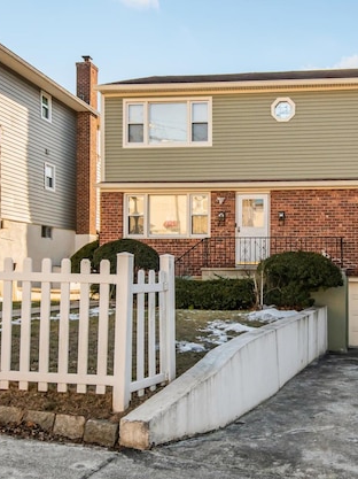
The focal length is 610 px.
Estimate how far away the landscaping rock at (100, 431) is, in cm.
482.4
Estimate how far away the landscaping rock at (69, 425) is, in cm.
493.0
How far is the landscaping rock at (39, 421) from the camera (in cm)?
503.9
